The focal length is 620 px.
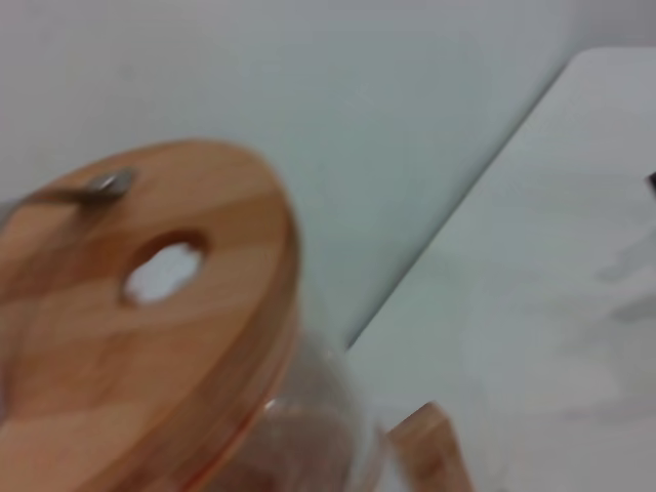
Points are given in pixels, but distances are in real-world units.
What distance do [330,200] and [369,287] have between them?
0.335 ft

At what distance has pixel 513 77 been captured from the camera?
2.202ft

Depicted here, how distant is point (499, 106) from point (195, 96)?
378 millimetres

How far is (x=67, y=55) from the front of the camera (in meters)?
0.344

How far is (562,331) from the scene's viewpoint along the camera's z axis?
19.18 inches

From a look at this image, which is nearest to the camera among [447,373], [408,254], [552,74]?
[447,373]

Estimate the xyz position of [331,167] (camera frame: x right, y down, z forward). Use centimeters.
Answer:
(0.9, -6.6, 50.4)

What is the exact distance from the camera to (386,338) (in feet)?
1.788

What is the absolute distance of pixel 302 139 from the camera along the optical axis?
1.565 ft

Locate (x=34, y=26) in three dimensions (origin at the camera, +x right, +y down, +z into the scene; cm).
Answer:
(-14.9, -11.6, 32.8)

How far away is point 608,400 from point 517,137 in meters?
0.338

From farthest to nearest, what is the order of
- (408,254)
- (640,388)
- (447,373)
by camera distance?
(408,254) → (447,373) → (640,388)

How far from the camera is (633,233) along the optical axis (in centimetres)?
53.2

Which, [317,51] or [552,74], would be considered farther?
[552,74]

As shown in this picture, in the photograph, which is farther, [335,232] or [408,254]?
[408,254]

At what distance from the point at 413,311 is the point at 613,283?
0.162m

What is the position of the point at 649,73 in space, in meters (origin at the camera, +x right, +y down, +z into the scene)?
(0.355, -0.190, 0.683)

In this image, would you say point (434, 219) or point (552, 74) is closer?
point (434, 219)

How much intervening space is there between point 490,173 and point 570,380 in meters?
0.268

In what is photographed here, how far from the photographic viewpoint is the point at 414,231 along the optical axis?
60.2cm

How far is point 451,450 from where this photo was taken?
12.80 inches

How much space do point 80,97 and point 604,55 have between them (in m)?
0.620

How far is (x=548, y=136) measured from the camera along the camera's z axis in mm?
666
